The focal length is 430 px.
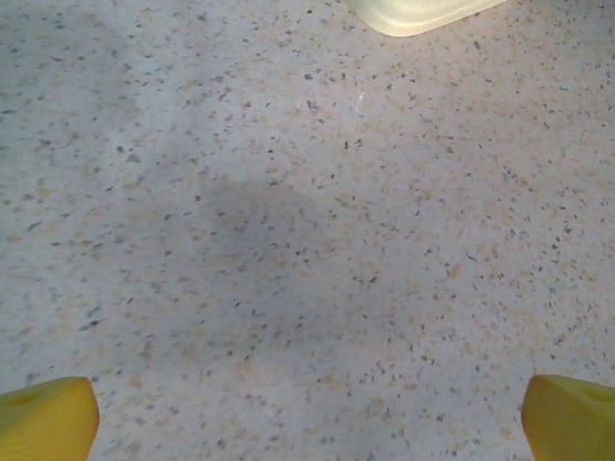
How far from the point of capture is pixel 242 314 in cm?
17.0

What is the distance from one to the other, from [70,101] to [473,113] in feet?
0.628

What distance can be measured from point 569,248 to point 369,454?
13.7 cm

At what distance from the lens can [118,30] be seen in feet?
0.651

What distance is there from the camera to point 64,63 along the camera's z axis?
0.189 meters

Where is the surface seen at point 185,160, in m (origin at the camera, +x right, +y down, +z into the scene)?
(-0.053, -0.030, 0.185)

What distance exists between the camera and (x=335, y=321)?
0.176m

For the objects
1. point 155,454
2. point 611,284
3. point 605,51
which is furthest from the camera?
point 605,51

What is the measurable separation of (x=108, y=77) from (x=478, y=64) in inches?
7.36

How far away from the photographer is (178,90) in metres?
0.195

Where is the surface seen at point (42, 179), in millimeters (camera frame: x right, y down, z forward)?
(-107, -21, 172)

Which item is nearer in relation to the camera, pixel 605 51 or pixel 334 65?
pixel 334 65

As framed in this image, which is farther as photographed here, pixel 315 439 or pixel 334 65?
pixel 334 65

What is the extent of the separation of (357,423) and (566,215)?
5.70 inches

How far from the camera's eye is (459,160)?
0.694ft

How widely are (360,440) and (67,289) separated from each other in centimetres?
12.6

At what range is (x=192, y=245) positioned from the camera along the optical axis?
0.574ft

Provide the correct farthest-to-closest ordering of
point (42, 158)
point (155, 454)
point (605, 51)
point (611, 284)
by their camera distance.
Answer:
point (605, 51), point (611, 284), point (42, 158), point (155, 454)

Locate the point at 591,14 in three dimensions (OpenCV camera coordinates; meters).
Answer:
(0.171, -0.130, 0.262)

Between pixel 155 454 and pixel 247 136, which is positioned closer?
pixel 155 454

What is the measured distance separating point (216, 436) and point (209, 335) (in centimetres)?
3.7

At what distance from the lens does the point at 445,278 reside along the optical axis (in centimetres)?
19.1

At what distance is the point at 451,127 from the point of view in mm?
217
